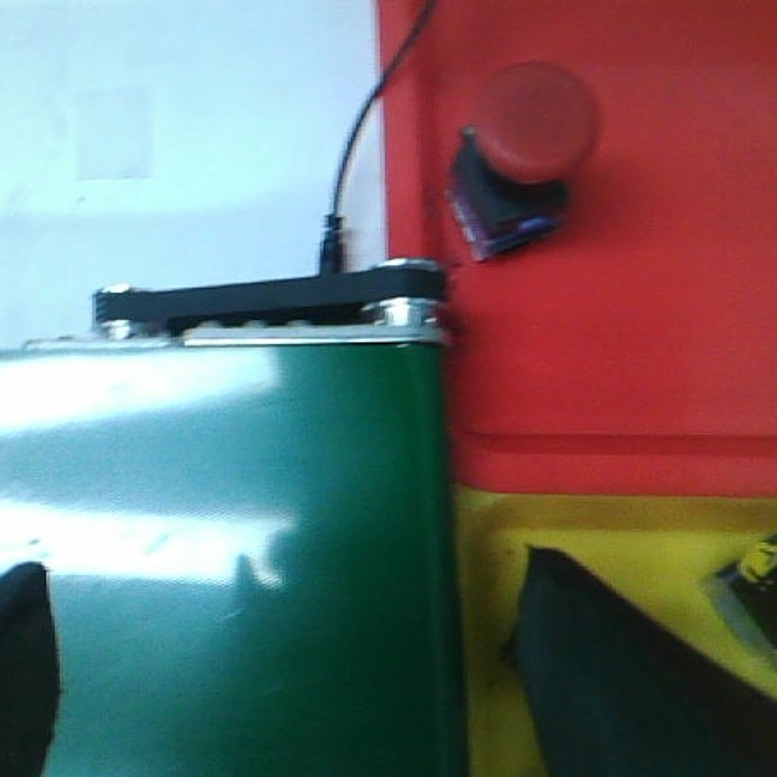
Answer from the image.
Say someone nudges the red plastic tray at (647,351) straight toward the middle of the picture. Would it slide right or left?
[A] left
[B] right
A

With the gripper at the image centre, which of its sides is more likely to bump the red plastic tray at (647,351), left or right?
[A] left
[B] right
B

